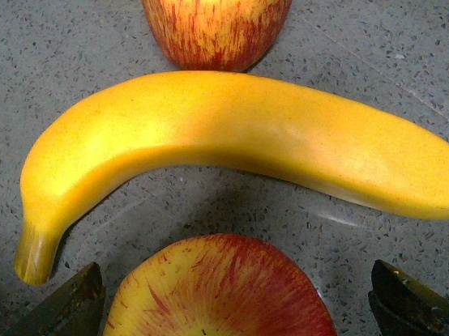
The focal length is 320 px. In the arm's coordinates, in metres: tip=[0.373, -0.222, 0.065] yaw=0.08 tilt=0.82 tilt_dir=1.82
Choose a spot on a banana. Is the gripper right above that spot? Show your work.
Banana: at (326, 142)
Spot straight below the gripper: (228, 266)
Gap right in the image ~ 0.035 m
Gap up in the image ~ 0.045 m
Image right, in the arm's axes = (cos(yaw), sin(yaw)) = (cos(0.08), sin(0.08)) = (0.997, 0.080)
Image up, in the arm's axes = (-sin(yaw), cos(yaw)) = (-0.080, 0.997)
Move = gap right * image right + gap up * image up = 0.035 * (0.997, 0.080) + 0.045 * (-0.080, 0.997) = (0.031, 0.048) m
Goal = tip + move = (0.373, -0.222) + (0.031, 0.048) = (0.404, -0.174) m
Distance to move = sqrt(0.031**2 + 0.048**2) = 0.057 m
Lined up (within 0.02 m)? 0.057 >= 0.02, so no
